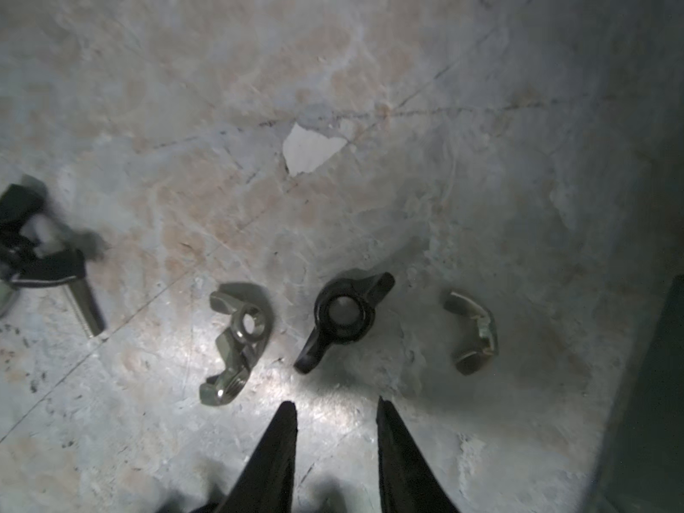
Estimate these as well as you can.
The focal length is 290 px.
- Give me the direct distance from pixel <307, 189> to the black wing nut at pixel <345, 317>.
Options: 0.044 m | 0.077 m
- 0.044 m
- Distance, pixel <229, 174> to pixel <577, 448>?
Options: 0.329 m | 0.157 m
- 0.157 m
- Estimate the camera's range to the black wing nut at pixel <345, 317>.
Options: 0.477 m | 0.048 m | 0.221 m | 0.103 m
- 0.103 m
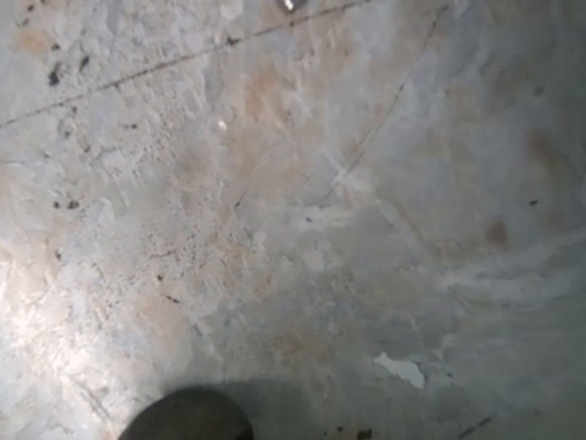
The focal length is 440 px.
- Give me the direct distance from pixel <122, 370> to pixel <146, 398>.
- 0.008 m.
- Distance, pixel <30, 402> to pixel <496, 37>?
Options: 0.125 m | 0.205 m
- 0.125 m
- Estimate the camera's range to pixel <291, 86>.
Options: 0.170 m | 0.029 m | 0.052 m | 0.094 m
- 0.094 m
